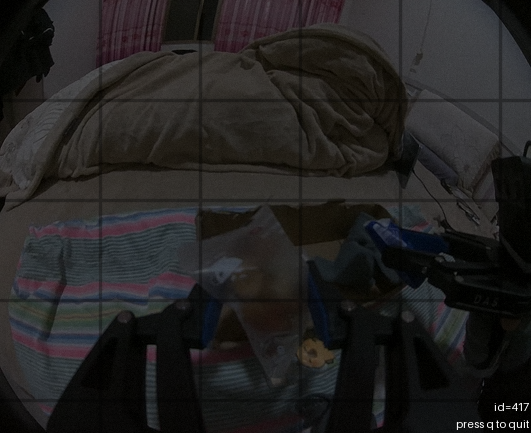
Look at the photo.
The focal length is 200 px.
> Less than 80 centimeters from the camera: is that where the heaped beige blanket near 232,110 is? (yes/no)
Yes.
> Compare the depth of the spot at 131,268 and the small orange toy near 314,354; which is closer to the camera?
The small orange toy near 314,354.
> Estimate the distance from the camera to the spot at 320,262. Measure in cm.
About 24.2 centimeters.
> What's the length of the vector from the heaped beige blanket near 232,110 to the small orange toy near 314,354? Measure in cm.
About 39.7 centimeters.
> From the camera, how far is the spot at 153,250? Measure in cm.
About 21.7 centimeters.
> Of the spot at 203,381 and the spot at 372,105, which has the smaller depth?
The spot at 203,381.
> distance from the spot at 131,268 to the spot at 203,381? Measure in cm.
About 15.4 centimeters.
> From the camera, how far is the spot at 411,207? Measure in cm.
About 38.8 centimeters.
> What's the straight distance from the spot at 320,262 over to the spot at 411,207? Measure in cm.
About 32.2 centimeters.
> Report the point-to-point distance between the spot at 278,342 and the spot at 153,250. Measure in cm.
About 19.1 centimeters.
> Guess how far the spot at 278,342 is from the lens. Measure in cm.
About 9.1 centimeters.
